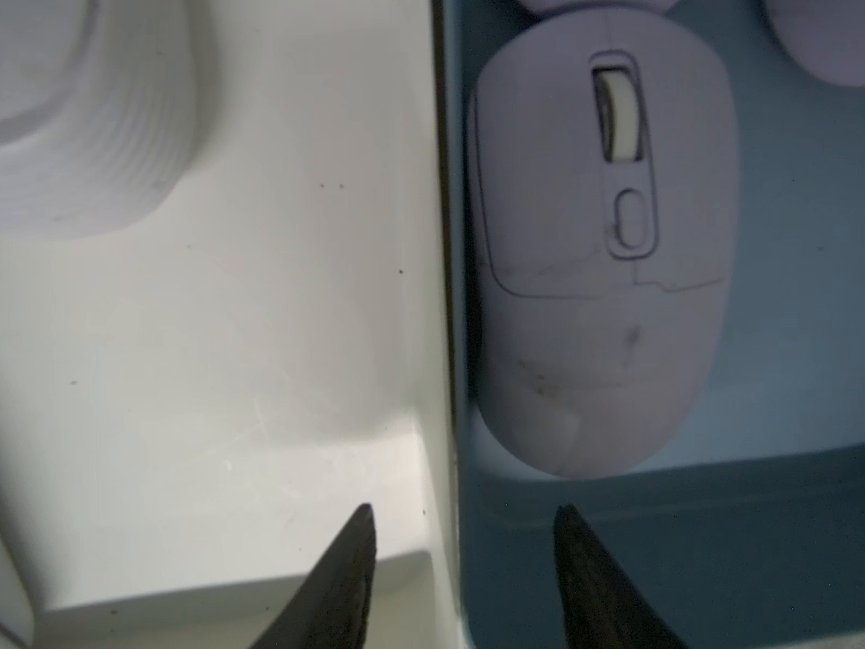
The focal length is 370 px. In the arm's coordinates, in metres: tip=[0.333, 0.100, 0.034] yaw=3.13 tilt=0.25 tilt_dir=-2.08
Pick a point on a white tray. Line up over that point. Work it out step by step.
White tray: at (269, 336)
Spot straight below the gripper: (459, 530)
Offset right in the picture: about -0.052 m
Offset up in the picture: about 0.043 m
Picture right, in the arm's axes = (cos(yaw), sin(yaw)) = (cos(3.13), sin(3.13)) = (-1.000, 0.012)
Picture up, in the arm's axes = (-sin(yaw), cos(yaw)) = (-0.012, -1.000)
Move = offset right * picture right + offset up * picture up = -0.052 * (-1.000, 0.012) + 0.043 * (-0.012, -1.000) = (0.051, -0.044) m
Goal = tip + move = (0.333, 0.100) + (0.051, -0.044) = (0.384, 0.056) m
Length of the move = sqrt(0.051^2 + (-0.044)^2) = 0.067 m
Lined up before the move (within 0.02 m)? 0.067 >= 0.02, so no
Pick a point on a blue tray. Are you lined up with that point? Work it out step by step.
Blue tray: at (842, 252)
Spot straight below the gripper: (459, 530)
Offset right in the picture: about 0.125 m
Offset up in the picture: about 0.065 m
Picture right, in the arm's axes = (cos(yaw), sin(yaw)) = (cos(3.13), sin(3.13)) = (-1.000, 0.012)
Picture up, in the arm's axes = (-sin(yaw), cos(yaw)) = (-0.012, -1.000)
Move = offset right * picture right + offset up * picture up = 0.125 * (-1.000, 0.012) + 0.065 * (-0.012, -1.000) = (-0.126, -0.064) m
Goal = tip + move = (0.333, 0.100) + (-0.126, -0.064) = (0.207, 0.036) m
Length of the move = sqrt((-0.126)^2 + (-0.064)^2) = 0.141 m
Lined up (within 0.02 m)? 0.141 >= 0.02, so no
